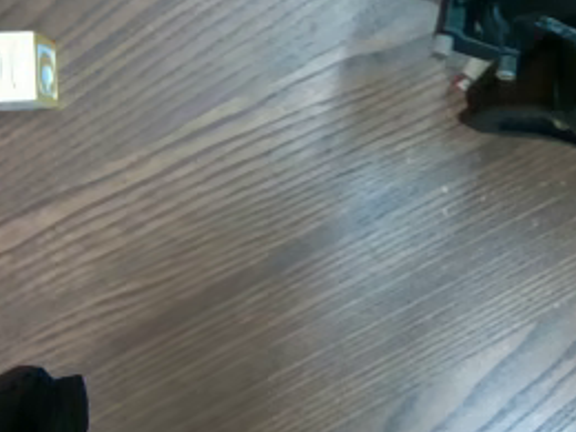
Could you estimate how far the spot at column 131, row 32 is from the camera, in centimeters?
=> Somewhere near 35.1 cm.
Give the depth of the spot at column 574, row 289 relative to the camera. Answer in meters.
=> About 0.345 m.
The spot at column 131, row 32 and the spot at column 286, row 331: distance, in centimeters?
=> Roughly 15.9 cm.
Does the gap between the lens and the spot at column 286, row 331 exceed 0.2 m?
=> yes
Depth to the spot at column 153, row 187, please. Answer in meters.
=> Close to 0.352 m.
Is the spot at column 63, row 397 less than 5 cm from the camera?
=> no
